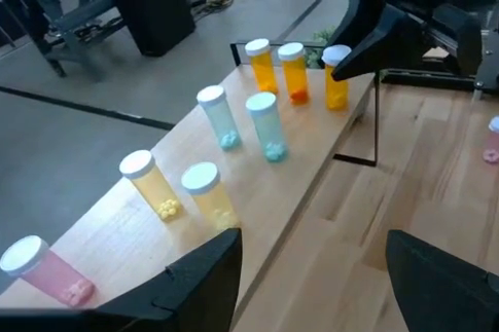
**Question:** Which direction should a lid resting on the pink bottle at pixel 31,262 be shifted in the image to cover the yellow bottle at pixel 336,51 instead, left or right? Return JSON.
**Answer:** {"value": "right"}

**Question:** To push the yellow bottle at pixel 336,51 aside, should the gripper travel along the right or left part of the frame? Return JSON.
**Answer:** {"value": "right"}

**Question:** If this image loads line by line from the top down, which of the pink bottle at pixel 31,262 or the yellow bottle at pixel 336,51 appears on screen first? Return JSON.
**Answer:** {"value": "the yellow bottle"}

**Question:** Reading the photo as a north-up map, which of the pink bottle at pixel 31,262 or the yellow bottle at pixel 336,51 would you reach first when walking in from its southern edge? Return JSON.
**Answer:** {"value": "the pink bottle"}

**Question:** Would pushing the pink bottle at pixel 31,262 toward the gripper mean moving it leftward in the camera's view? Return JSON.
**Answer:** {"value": "no"}

